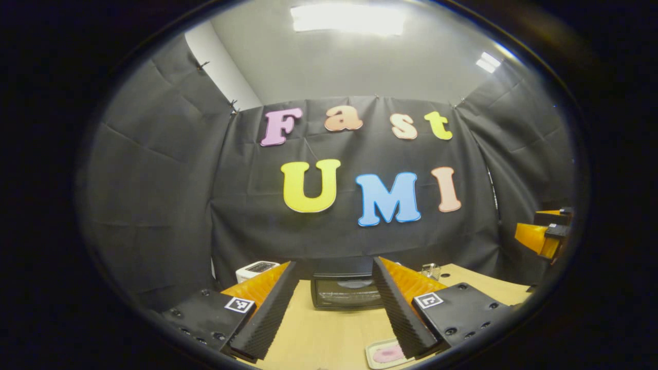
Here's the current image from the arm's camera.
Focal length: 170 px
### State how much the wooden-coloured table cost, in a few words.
Can't tell from the photo.

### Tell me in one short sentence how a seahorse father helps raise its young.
A male seahorse carries the eggs in a pouch until they hatch.

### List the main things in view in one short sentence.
There are colourful letters, dark curtains, a light wooden table, a black boxy object, a white device, a small dish with something pink, and gripper jaws.

### Looking at this photo, is the surface at (403, 163) or the black electric oven near (344, 293) farther from where the picture was taken? Tell me briefly.
The surface at (403, 163) is farther.

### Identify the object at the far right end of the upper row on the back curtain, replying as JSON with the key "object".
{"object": "yellow-green letter t"}

### How far back from the lens is the surface at (341, 80)? Answer in centimeters. Tell me briefly.
Approximately 193.1 cm.

